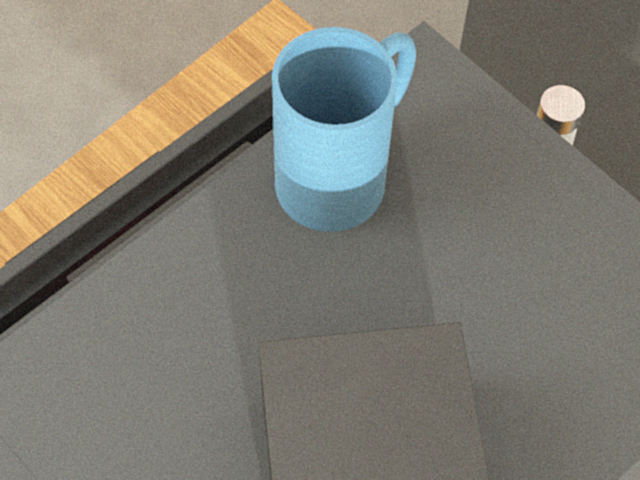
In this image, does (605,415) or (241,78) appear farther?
(241,78)

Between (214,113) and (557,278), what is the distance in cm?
34.7

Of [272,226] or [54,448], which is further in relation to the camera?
[272,226]

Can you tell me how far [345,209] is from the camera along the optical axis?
72.8 cm

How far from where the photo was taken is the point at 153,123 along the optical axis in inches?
45.21

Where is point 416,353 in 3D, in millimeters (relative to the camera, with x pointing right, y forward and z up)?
(48, 635, -56)

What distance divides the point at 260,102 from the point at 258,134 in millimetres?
29

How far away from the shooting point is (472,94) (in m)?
0.797

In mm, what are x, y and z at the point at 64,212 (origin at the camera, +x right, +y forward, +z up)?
(-219, 1104, 24)

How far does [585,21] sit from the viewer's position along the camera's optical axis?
1473 mm

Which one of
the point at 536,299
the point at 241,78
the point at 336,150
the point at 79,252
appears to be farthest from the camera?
the point at 241,78

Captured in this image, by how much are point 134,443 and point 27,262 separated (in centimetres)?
27.3

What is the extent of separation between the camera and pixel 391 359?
0.633 metres

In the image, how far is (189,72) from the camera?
1.175 meters

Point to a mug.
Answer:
(336, 92)

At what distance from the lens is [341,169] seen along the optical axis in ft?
2.259

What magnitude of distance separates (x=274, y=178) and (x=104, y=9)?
4.622 ft

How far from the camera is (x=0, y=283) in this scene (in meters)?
0.910
